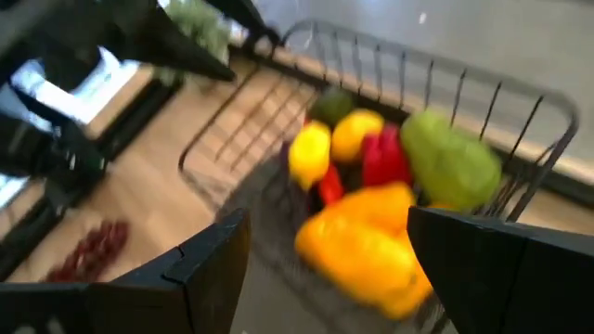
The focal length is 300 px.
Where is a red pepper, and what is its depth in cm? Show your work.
Position in the image: (386, 168)
Edge pixels: (386, 125), (387, 182)
Size in the image = √((387 - 386)² + (182 - 125)²) = 57 px
Physical size ≈ 6.0 cm
Depth = focal length · physical size / size in the image = 300 · 6.0 / 57 = 31.6 cm
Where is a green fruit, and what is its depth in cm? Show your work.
Position in the image: (332, 106)
Edge pixels: (320, 121), (345, 91)
Size in the image = √((345 - 320)² + (121 - 91)²) = 39 px
Physical size ≈ 4.6 cm
Depth = focal length · physical size / size in the image = 300 · 4.6 / 39 = 35.4 cm
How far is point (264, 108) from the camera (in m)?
0.495
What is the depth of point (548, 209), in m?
0.288
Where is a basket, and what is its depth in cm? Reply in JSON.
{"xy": [401, 80], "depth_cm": 41.5}
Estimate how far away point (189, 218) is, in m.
0.447
